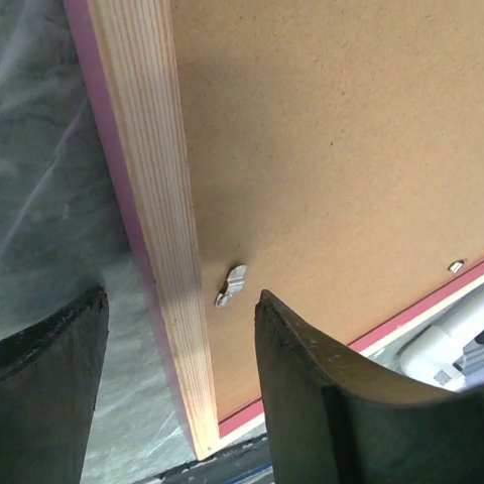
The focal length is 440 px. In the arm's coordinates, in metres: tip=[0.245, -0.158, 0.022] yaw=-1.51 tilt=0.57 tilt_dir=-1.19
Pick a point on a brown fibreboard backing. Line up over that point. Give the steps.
Brown fibreboard backing: pixel (399, 123)
Spot straight below the gripper: (180, 295)
Error right in the picture ≈ 0.091 m
Error up in the picture ≈ 0.043 m
Picture right, in the arm's axes = (cos(yaw), sin(yaw)) = (cos(-1.51), sin(-1.51)) = (0.061, -0.998)
Picture up, in the arm's axes = (-sin(yaw), cos(yaw)) = (0.998, 0.061)
Move = error right * picture right + error up * picture up = 0.091 * (0.061, -0.998) + 0.043 * (0.998, 0.061) = (0.048, -0.088) m
Target = tip + move = (0.245, -0.158) + (0.048, -0.088) = (0.293, -0.246) m
Distance to move = sqrt(0.048^2 + (-0.088)^2) = 0.100 m
Lined up already (within 0.02 m)? 0.100 >= 0.02, so no
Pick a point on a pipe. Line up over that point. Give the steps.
Pipe: pixel (433, 352)
Spot straight below the gripper: (180, 295)
Error right in the picture ≈ 0.241 m
Error up in the picture ≈ -0.201 m
Picture right, in the arm's axes = (cos(yaw), sin(yaw)) = (cos(-1.51), sin(-1.51)) = (0.061, -0.998)
Picture up, in the arm's axes = (-sin(yaw), cos(yaw)) = (0.998, 0.061)
Move = error right * picture right + error up * picture up = 0.241 * (0.061, -0.998) + (-0.201) * (0.998, 0.061) = (-0.186, -0.253) m
Target = tip + move = (0.245, -0.158) + (-0.186, -0.253) = (0.059, -0.411) m
Distance to move = sqrt((-0.186)^2 + (-0.253)^2) = 0.314 m
Lined up already (within 0.02 m)? 0.314 >= 0.02, so no
